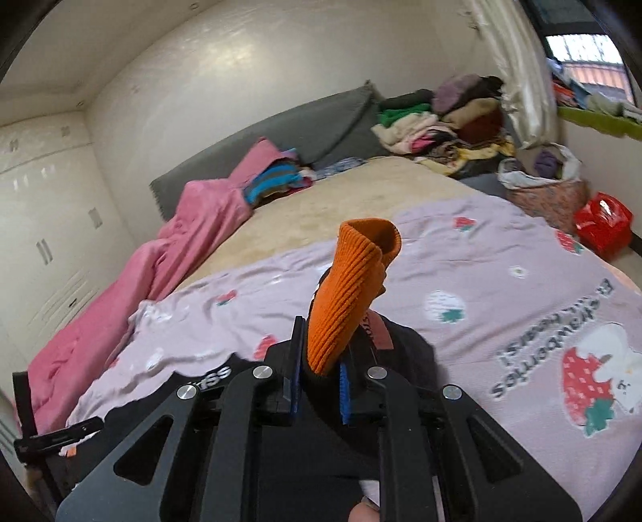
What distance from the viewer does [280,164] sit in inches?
61.20

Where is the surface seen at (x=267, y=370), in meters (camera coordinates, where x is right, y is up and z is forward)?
(-0.017, -0.035, 0.075)

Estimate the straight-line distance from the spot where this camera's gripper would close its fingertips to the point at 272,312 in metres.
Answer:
0.347

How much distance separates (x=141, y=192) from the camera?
207.7 cm

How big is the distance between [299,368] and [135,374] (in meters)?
0.534

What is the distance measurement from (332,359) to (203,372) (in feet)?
1.261

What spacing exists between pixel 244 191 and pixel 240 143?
0.599 metres

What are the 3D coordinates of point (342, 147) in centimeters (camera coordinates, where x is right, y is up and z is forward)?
(18.3, 89.5, 175.5)

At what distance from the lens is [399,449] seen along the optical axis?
44mm

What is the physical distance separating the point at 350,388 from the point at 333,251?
1.672 feet

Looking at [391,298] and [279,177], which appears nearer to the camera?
[391,298]

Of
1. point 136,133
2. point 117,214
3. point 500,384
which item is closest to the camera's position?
point 500,384

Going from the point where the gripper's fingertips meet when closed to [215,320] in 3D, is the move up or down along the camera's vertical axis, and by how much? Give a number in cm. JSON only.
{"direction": "down", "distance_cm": 9.3}

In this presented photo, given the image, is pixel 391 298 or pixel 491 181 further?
pixel 491 181

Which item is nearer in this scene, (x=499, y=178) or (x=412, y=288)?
(x=412, y=288)

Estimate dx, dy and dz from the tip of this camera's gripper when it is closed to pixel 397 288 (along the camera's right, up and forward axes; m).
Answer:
(0.130, -0.005, 0.266)

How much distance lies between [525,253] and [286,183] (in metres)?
1.444

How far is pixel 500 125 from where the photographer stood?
113.8cm

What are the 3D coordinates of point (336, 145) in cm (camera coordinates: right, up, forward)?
(13.6, 91.6, 174.9)

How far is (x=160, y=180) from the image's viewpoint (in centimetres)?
191.7

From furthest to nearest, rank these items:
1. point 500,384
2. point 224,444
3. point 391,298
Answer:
point 391,298 → point 500,384 → point 224,444

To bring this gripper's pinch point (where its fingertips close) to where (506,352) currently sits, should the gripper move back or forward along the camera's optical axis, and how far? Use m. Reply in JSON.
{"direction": "forward", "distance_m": 0.081}

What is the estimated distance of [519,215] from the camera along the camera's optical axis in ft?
1.278

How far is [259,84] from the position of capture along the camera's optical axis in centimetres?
170.6

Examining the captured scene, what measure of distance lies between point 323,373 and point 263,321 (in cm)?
38.5

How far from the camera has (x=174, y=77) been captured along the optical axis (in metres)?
1.569

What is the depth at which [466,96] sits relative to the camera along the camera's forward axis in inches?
45.27
